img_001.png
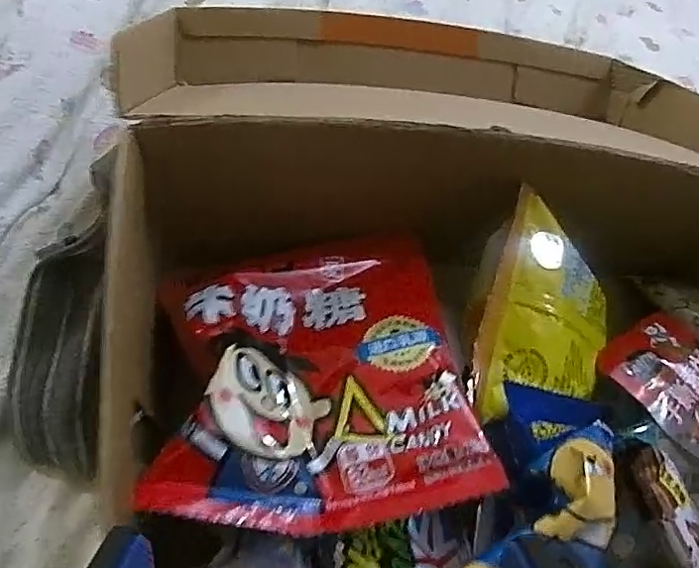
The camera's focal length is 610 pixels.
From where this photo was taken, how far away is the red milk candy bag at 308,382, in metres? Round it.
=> 0.20 metres
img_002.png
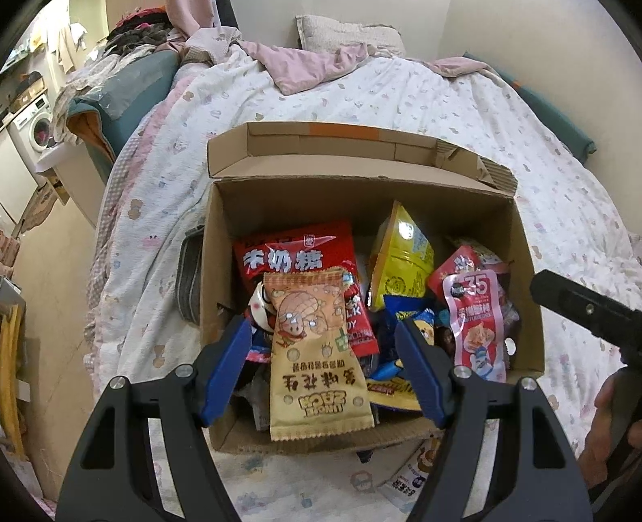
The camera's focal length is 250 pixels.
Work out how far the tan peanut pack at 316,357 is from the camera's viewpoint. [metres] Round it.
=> 0.14 metres
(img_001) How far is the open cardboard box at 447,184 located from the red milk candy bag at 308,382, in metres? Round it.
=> 0.09 metres
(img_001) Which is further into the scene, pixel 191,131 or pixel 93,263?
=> Pixel 93,263
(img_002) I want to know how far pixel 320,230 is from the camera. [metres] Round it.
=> 0.22 metres
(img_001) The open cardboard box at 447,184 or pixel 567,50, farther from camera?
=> Pixel 567,50
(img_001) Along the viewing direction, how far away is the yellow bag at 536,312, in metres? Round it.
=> 0.22 metres
